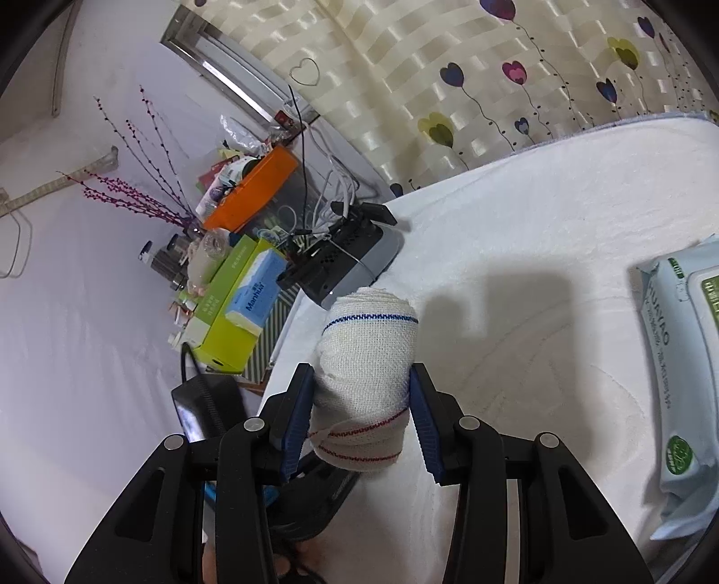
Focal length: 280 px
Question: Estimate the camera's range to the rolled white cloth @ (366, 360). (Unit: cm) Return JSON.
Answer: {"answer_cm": 11.2}

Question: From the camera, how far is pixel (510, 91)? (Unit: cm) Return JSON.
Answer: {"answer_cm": 32.1}

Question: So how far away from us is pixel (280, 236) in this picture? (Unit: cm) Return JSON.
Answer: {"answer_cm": 64.0}

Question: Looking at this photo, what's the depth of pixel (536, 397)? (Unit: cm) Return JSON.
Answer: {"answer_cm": 14.7}

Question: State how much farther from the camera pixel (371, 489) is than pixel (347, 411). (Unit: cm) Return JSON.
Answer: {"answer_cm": 7.6}

